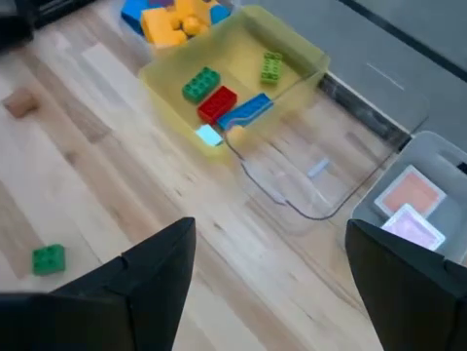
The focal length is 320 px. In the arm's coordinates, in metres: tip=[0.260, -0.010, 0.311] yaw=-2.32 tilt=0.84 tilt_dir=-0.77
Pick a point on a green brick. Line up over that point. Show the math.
Green brick: at (49, 256)
Where the gripper would land: (246, 310)
Gap right in the image ~ -0.254 m
Gap up in the image ~ 0.060 m
Image right, in the arm's axes = (cos(yaw), sin(yaw)) = (cos(-2.32), sin(-2.32)) = (-0.681, -0.732)
Image up, in the arm's axes = (-sin(yaw), cos(yaw)) = (0.732, -0.681)
Move = gap right * image right + gap up * image up = -0.254 * (-0.681, -0.732) + 0.060 * (0.732, -0.681) = (0.217, 0.145) m
Goal = tip + move = (0.260, -0.010) + (0.217, 0.145) = (0.477, 0.135) m
Distance to move = sqrt(0.217**2 + 0.145**2) = 0.261 m
Already lined up (within 0.02 m)? 0.261 >= 0.02, so no
